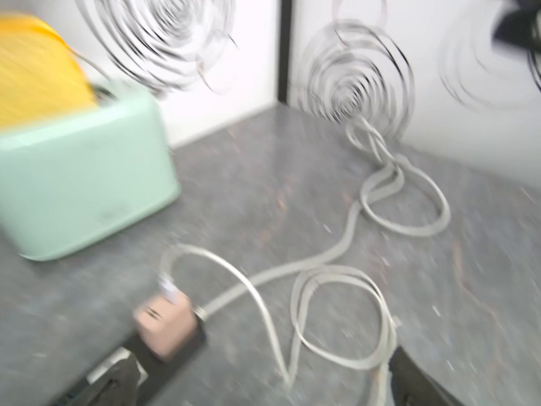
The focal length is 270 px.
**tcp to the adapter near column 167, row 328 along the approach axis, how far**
10.0 cm.

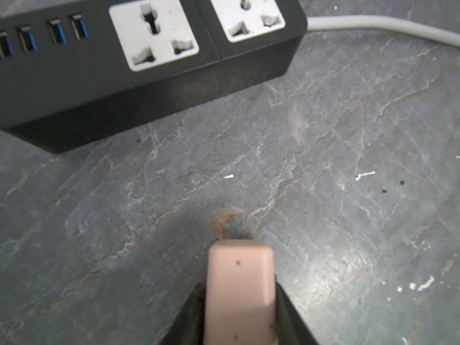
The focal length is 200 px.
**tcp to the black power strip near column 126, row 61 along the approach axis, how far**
4.3 cm.

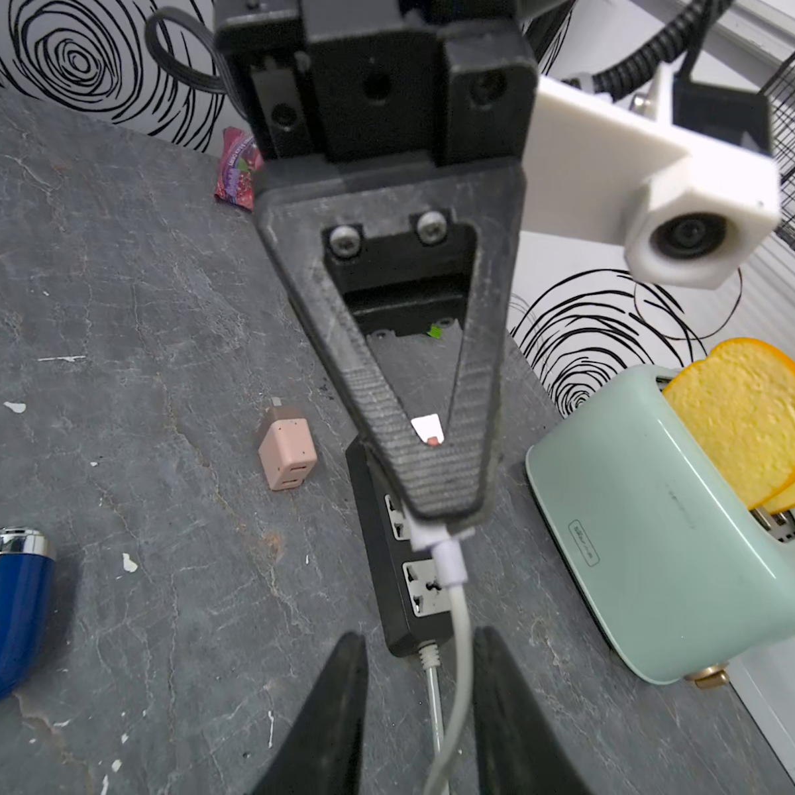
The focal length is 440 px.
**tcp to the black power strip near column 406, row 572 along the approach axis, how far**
16.3 cm.

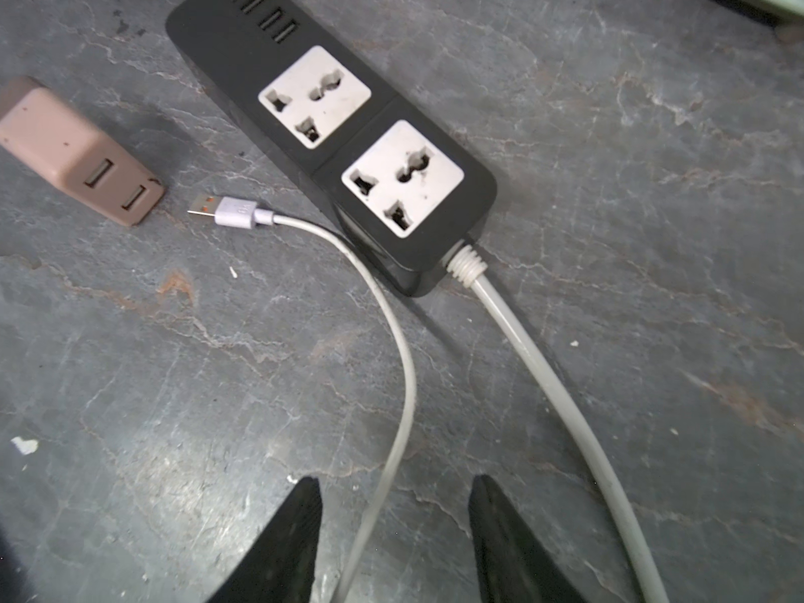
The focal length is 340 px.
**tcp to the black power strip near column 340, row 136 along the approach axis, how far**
8.0 cm.

